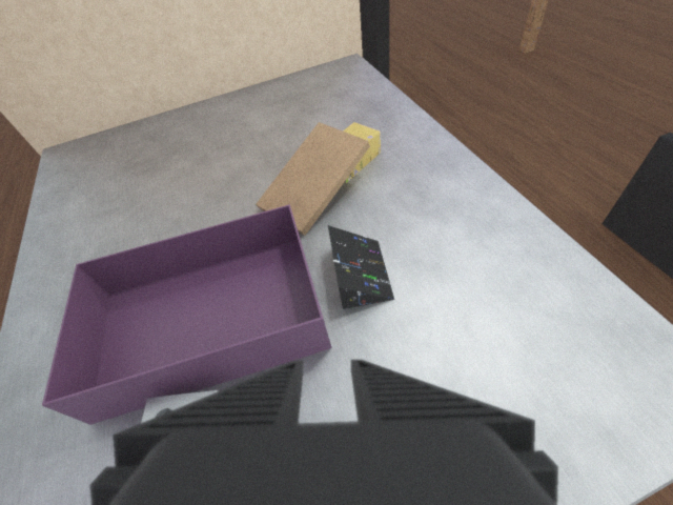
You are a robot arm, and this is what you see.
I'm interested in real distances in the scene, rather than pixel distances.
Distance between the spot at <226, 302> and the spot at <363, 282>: 16.0 cm
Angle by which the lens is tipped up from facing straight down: 39°
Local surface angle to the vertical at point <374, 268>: 53°
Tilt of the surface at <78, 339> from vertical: 0°
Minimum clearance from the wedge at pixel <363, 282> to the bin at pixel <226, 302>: 2.3 cm
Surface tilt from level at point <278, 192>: 19°
